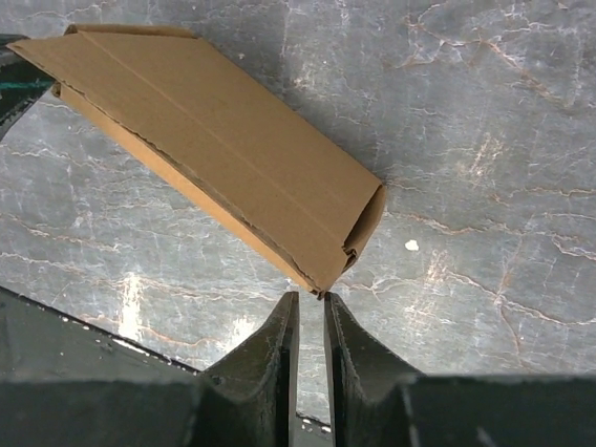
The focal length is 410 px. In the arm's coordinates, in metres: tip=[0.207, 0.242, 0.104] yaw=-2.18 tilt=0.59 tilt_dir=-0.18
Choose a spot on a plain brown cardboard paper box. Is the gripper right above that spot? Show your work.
Plain brown cardboard paper box: pixel (155, 86)
Where the gripper would land: (312, 298)
Error right in the image ≈ -0.067 m
Error up in the image ≈ 0.075 m
Image right, in the arm's axes = (cos(yaw), sin(yaw)) = (cos(-2.18), sin(-2.18)) = (-0.572, -0.820)
Image up, in the arm's axes = (-sin(yaw), cos(yaw)) = (0.820, -0.572)
Move = error right × image right + error up × image up = -0.067 × (-0.572, -0.820) + 0.075 × (0.820, -0.572) = (0.100, 0.012) m
Target = tip + move = (0.207, 0.242) + (0.100, 0.012) = (0.307, 0.254) m
Distance to move = √(0.100² + 0.012²) = 0.101 m
Lined up (within 0.02 m)? 0.101 ≥ 0.02, so no
